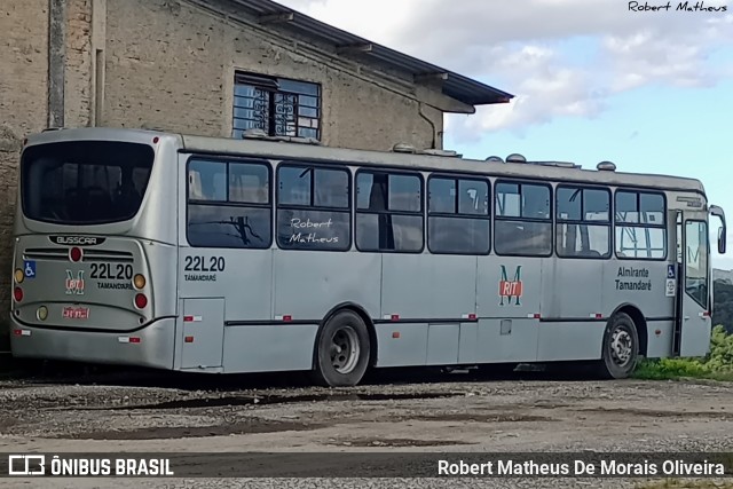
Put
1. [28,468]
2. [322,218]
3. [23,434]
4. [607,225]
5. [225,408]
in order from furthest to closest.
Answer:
[607,225], [322,218], [225,408], [23,434], [28,468]

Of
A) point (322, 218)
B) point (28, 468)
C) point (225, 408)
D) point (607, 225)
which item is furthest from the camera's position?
point (607, 225)

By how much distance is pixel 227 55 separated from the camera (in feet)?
78.8

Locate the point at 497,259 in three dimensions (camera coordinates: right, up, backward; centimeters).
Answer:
(189, -21, -2050)

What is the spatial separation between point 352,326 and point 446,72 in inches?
398

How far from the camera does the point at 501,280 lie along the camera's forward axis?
20.5m

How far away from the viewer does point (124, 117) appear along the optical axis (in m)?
22.1

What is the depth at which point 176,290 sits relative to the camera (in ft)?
54.0

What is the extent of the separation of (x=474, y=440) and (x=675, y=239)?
37.0ft

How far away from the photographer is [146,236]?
16.4m

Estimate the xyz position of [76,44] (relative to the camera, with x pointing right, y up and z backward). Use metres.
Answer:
(-4.30, 2.97, -21.14)

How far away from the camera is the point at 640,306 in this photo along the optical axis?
22.8 m

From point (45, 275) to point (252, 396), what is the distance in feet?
9.78

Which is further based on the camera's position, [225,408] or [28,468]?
[225,408]

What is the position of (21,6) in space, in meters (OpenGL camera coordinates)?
(-4.93, 3.40, -20.36)

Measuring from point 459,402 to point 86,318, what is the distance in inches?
177

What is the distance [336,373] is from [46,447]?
7.16 m

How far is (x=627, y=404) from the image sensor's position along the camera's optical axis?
56.8 ft

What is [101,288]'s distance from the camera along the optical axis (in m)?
16.7

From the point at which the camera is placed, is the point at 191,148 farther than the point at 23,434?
Yes

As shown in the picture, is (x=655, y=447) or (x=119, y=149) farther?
(x=119, y=149)

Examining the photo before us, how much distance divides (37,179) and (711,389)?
9.95 m

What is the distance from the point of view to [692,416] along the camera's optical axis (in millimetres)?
16156
